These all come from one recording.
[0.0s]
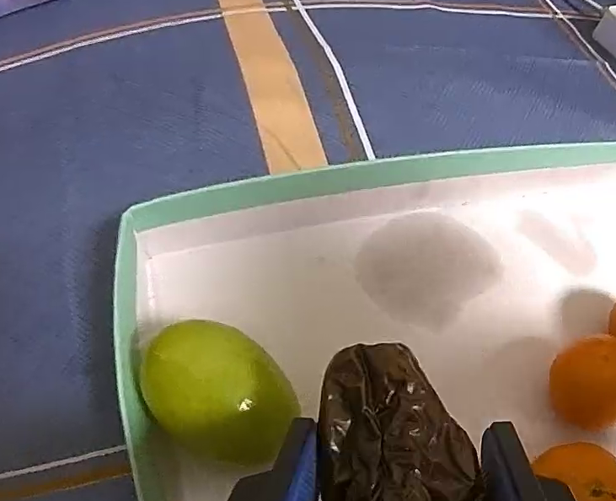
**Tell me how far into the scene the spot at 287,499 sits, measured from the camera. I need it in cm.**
8.4 centimeters

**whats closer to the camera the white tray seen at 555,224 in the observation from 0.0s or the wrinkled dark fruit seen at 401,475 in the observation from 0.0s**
The wrinkled dark fruit

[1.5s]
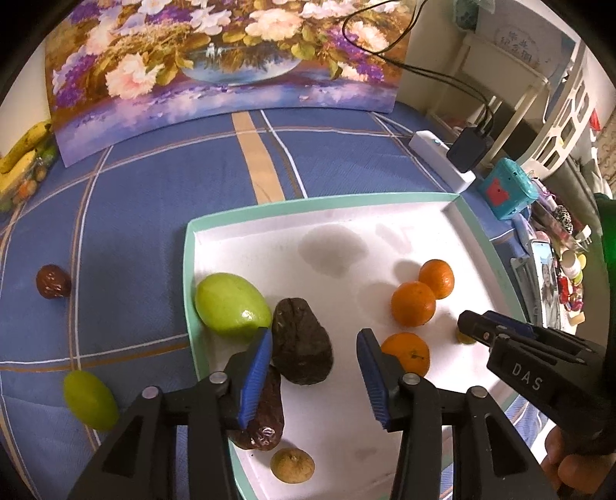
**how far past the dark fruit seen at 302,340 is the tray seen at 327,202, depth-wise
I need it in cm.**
6.0 centimeters

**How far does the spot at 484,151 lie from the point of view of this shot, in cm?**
22.6 centimeters

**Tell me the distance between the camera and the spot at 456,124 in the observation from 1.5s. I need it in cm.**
40.8 centimeters

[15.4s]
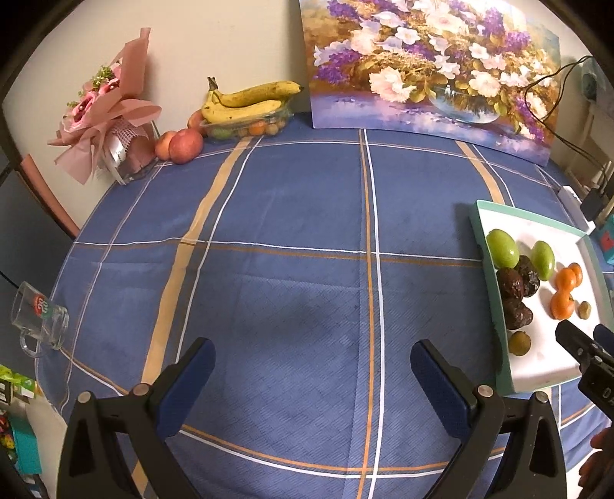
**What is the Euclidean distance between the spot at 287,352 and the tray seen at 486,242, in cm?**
23.2 centimeters

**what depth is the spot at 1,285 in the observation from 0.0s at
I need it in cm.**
18.3 centimeters

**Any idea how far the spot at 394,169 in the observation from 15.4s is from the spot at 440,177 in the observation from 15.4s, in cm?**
7.2 centimeters

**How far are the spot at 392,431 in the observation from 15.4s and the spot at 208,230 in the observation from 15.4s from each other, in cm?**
29.9 centimeters

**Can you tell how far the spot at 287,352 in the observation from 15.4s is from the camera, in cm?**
19.7 centimeters

